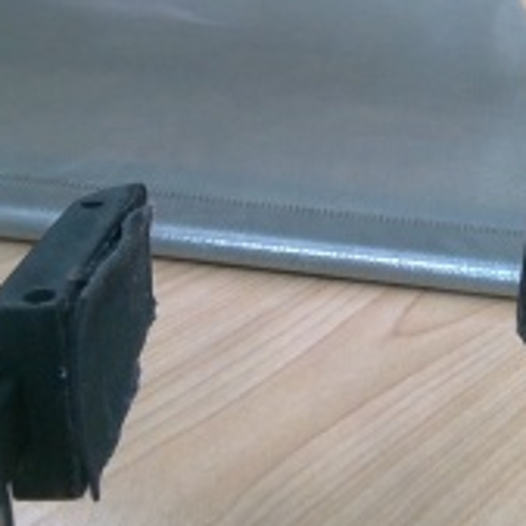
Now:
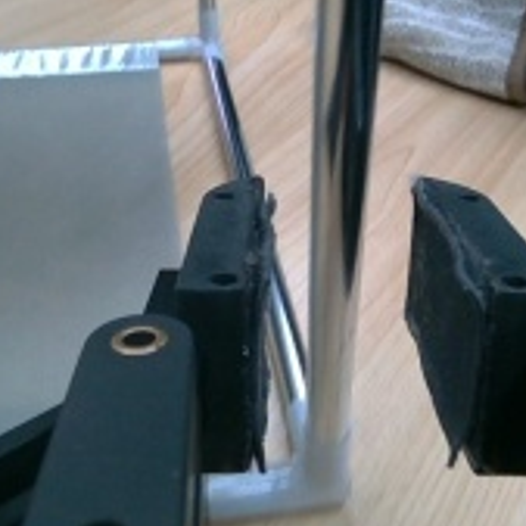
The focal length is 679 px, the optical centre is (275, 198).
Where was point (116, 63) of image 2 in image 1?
out of view
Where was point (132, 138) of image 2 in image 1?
[503, 35]
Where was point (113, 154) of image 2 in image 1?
[490, 44]
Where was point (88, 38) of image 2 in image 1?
out of view
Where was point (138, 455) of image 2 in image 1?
on the gripper
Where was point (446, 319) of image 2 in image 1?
on the gripper
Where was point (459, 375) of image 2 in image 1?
on the gripper
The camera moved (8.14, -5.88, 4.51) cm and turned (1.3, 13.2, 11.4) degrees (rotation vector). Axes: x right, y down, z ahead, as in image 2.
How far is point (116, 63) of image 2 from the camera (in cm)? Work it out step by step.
Match in image 1: out of view, so can't triangulate
Depth: about 36.0 cm
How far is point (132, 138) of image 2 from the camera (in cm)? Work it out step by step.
Match in image 1: (503, 35)
Lens distortion: small
Without the rotation = (503, 35) rotated by (-1.3, -13.2, -11.4) degrees = (306, 33)
Shift in x = 306 - 132 = 174 px
Pixels from centre = 306 - 275 = 31 px
Depth = (focal length * move right - pixels from centre * move ahead) / shift = (679 * 8.14 - 31 * 4.51) / 174 = (5527.06 - 139.81) / 174 = 5387.25 / 174 = 31.0 cm
